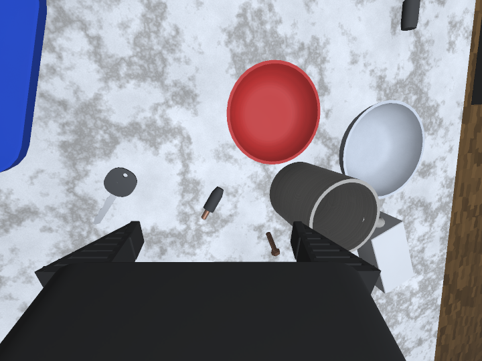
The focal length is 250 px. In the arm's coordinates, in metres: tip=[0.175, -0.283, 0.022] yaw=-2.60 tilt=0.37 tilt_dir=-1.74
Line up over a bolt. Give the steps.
Bolt: at (272, 245)
Where the gripper would land: (199, 189)
Gap right in the picture: about 0.082 m
Gap up in the picture: about -0.071 m
Picture right, in the arm's axes = (cos(yaw), sin(yaw)) = (cos(-2.60), sin(-2.60)) = (-0.857, -0.516)
Picture up, in the arm's axes = (-sin(yaw), cos(yaw)) = (0.516, -0.857)
Move = gap right * picture right + gap up * picture up = 0.082 * (-0.857, -0.516) + (-0.071) * (0.516, -0.857) = (-0.107, 0.019) m
Goal = tip + move = (0.175, -0.283) + (-0.107, 0.019) = (0.068, -0.264) m
Length of the move = sqrt((-0.107)^2 + 0.019^2) = 0.109 m
Already lined up (within 0.02 m)? 0.109 >= 0.02, so no
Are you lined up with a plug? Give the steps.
Plug: at (212, 202)
Where the gripper would land: (199, 189)
Gap right in the picture: about 0.011 m
Gap up in the picture: about -0.011 m
Picture right, in the arm's axes = (cos(yaw), sin(yaw)) = (cos(-2.60), sin(-2.60)) = (-0.857, -0.516)
Picture up, in the arm's axes = (-sin(yaw), cos(yaw)) = (0.516, -0.857)
Move = gap right * picture right + gap up * picture up = 0.011 * (-0.857, -0.516) + (-0.011) * (0.516, -0.857) = (-0.015, 0.004) m
Goal = tip + move = (0.175, -0.283) + (-0.015, 0.004) = (0.160, -0.279) m
Length of the move = sqrt((-0.015)^2 + 0.004^2) = 0.016 m
Lined up (within 0.02 m)? 0.016 < 0.02, so yes
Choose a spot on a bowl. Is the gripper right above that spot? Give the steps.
Bowl: at (273, 111)
Where the gripper would land: (199, 189)
Gap right in the picture: about 0.077 m
Gap up in the picture: about 0.079 m
Picture right, in the arm's axes = (cos(yaw), sin(yaw)) = (cos(-2.60), sin(-2.60)) = (-0.857, -0.516)
Picture up, in the arm's axes = (-sin(yaw), cos(yaw)) = (0.516, -0.857)
Move = gap right * picture right + gap up * picture up = 0.077 * (-0.857, -0.516) + 0.079 * (0.516, -0.857) = (-0.025, -0.107) m
Goal = tip + move = (0.175, -0.283) + (-0.025, -0.107) = (0.150, -0.390) m
Length of the move = sqrt((-0.025)^2 + (-0.107)^2) = 0.110 m
Lined up (within 0.02 m)? 0.110 >= 0.02, so no
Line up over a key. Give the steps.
Key: at (116, 188)
Where the gripper would land: (199, 189)
Gap right in the picture: about -0.077 m
Gap up in the picture: about 0.006 m
Picture right, in the arm's axes = (cos(yaw), sin(yaw)) = (cos(-2.60), sin(-2.60)) = (-0.857, -0.516)
Picture up, in the arm's axes = (-sin(yaw), cos(yaw)) = (0.516, -0.857)
Move = gap right * picture right + gap up * picture up = -0.077 * (-0.857, -0.516) + 0.006 * (0.516, -0.857) = (0.069, 0.035) m
Goal = tip + move = (0.175, -0.283) + (0.069, 0.035) = (0.244, -0.248) m
Length of the move = sqrt(0.069^2 + 0.035^2) = 0.077 m
Already lined up (within 0.02 m)? 0.077 >= 0.02, so no
